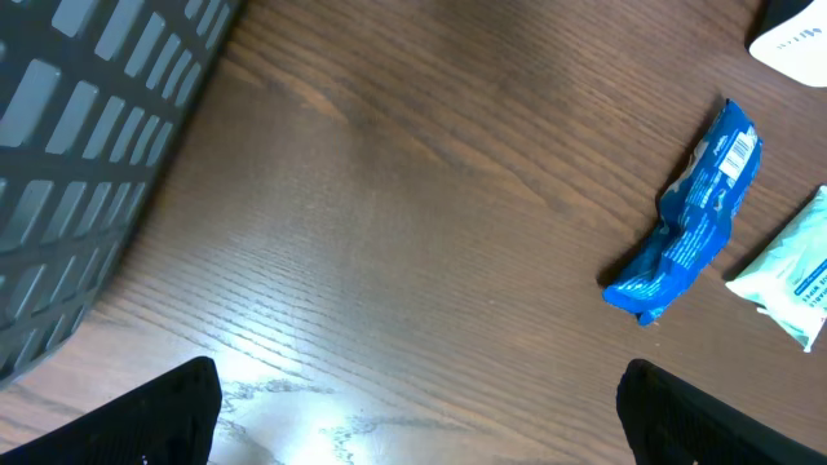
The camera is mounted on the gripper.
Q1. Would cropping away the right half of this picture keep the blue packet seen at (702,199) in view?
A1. no

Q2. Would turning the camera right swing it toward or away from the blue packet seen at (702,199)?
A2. toward

